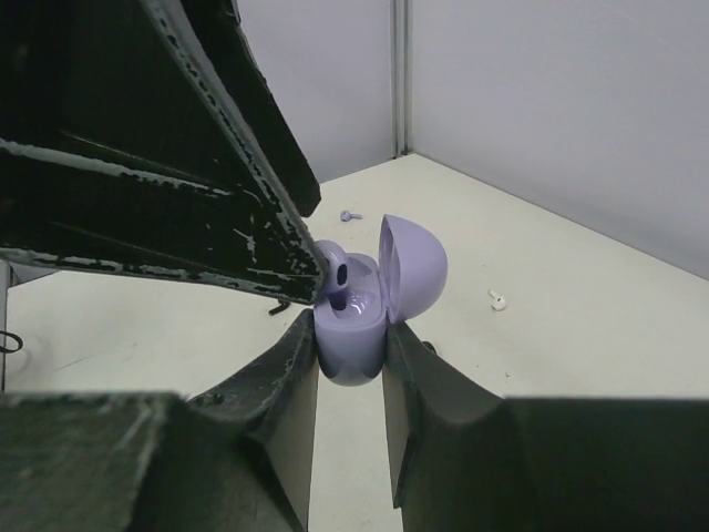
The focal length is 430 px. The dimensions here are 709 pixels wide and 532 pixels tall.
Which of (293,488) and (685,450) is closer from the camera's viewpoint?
(685,450)

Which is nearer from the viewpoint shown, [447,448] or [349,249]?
[447,448]

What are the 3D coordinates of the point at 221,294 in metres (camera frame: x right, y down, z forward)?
(-0.166, 0.031, 0.530)

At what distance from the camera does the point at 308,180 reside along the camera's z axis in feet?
0.63

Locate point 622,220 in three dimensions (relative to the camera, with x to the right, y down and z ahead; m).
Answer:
(0.361, -0.066, 0.580)

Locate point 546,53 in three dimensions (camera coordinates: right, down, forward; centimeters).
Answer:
(26.0, -29.3, 58.2)

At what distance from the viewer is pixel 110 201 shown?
9.2 cm

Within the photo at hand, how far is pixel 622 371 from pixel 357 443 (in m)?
0.26

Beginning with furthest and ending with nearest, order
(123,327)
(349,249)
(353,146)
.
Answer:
(353,146) > (349,249) > (123,327)

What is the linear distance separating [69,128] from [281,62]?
708 mm

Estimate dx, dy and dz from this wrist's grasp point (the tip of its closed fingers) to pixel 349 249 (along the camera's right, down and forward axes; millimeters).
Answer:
(-8, -44, 442)

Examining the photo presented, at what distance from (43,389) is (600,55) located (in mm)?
729

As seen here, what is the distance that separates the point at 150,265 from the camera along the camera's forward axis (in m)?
0.10

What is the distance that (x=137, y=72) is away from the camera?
8.1 centimetres

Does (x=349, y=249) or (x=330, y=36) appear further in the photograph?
(x=330, y=36)

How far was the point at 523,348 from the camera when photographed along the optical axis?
0.43 meters

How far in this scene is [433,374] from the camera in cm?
9.2

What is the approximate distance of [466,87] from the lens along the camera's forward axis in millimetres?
721

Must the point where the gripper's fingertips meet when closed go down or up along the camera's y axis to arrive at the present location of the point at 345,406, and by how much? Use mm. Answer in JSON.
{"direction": "down", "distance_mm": 106}

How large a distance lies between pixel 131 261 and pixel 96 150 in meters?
0.03

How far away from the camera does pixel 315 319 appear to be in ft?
0.39

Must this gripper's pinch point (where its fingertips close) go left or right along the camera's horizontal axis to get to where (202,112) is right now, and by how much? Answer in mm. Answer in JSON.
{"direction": "left", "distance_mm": 30}

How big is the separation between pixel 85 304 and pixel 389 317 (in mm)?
537

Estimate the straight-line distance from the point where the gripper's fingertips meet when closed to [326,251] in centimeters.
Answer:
3.8

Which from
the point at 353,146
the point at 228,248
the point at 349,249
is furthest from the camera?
the point at 353,146

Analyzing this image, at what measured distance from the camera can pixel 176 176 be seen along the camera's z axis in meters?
0.09

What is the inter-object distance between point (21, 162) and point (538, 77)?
0.66 meters
